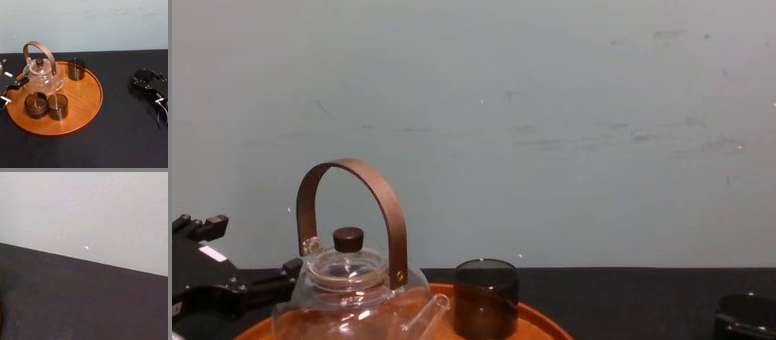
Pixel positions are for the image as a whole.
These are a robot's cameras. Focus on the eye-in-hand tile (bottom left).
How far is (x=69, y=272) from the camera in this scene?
16.15 inches

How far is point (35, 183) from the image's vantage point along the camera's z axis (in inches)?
17.41

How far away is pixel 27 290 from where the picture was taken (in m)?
0.384

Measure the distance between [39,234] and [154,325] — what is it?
0.223 metres

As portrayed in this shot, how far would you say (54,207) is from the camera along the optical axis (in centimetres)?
44.0

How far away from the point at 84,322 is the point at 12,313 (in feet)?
0.242

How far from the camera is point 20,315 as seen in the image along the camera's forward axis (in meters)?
0.342

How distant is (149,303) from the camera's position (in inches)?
13.27

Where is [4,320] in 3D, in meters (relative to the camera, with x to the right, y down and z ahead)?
(-0.073, 0.061, 0.339)

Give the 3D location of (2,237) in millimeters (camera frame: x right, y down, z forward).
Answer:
(-108, -24, 509)

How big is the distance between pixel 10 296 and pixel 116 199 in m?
0.153

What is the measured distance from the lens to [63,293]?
0.371 metres

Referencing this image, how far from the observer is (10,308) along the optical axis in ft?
1.170

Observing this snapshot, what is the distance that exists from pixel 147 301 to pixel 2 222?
247mm

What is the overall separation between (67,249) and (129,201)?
0.375 ft

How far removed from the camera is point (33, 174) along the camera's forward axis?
1.438 feet

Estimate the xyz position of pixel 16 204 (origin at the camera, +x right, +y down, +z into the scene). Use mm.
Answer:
(-83, -63, 472)
